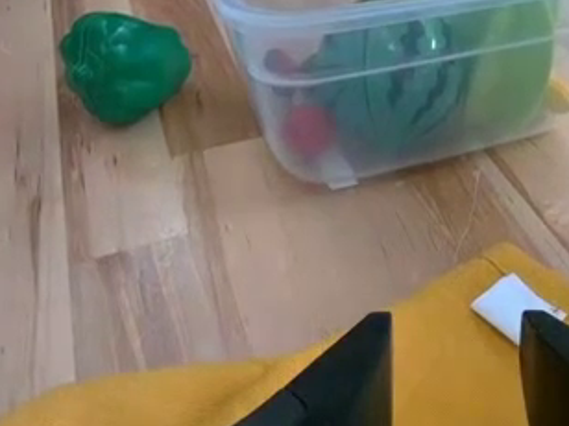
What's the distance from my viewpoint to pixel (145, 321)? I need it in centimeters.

21.6

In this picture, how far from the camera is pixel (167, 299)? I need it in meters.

0.222

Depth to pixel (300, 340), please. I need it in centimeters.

20.3

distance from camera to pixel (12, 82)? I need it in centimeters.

33.7

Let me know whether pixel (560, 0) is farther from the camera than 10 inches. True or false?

false

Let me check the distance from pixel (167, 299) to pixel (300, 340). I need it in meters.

0.050

